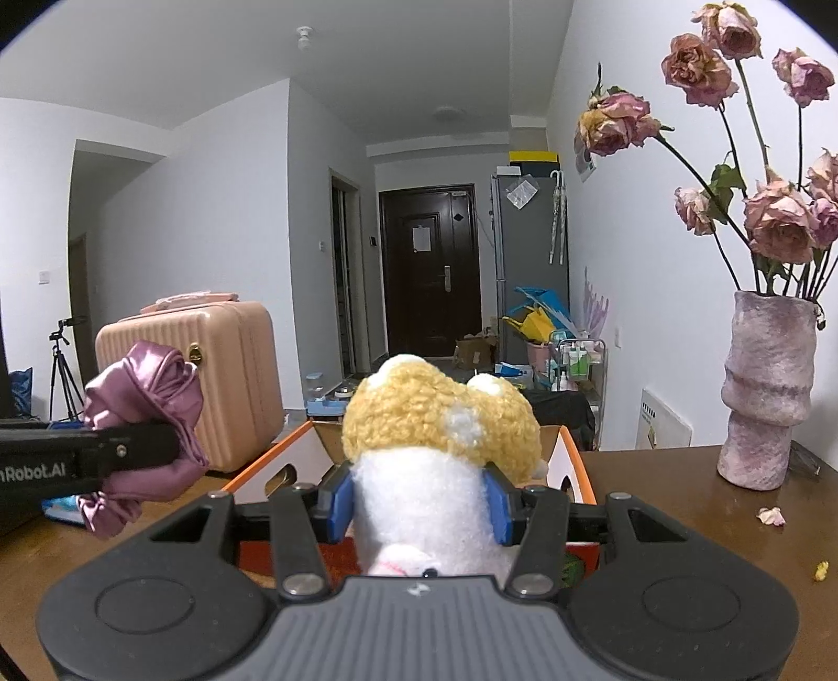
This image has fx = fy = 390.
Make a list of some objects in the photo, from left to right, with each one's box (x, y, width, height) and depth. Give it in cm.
pink suitcase: [95, 301, 189, 171], 46.0 cm
dark brown door: [380, 185, 101, 172], 454.3 cm
gray refrigerator: [491, 175, 78, 189], 270.5 cm
metal rolling cart: [549, 338, 59, 111], 174.2 cm
dried pink rose: [579, 92, 82, 64], 22.1 cm
dried pink rose: [675, 188, 40, 48], 36.3 cm

